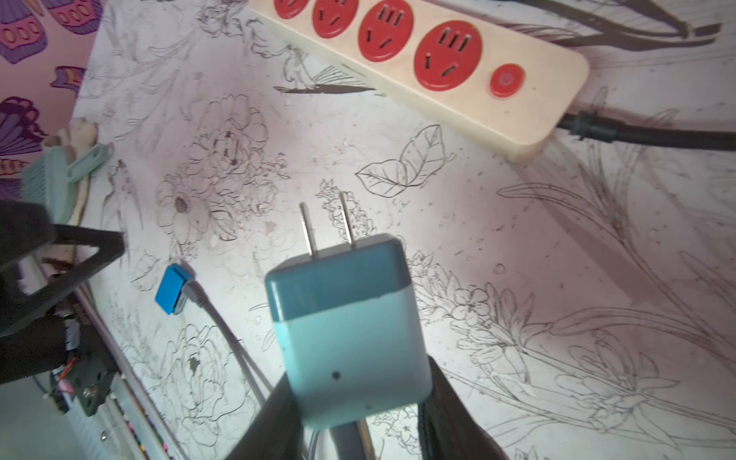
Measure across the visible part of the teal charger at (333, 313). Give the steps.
True span ≈ 4.0 cm
Endpoints: (273, 326), (414, 296)
Apparent span = √((414 − 273)² + (326 − 296)²) = 144 px
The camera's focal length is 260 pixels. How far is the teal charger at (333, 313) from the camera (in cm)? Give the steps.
Distance from the camera = focal length × true span / apparent span = 260 × 4.0 / 144 = 7.2 cm
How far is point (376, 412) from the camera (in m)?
0.073
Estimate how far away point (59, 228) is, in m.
0.163
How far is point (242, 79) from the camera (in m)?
0.255
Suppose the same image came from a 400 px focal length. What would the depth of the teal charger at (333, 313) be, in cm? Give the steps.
Distance from the camera = focal length × true span / apparent span = 400 × 4.0 / 144 = 11.1 cm
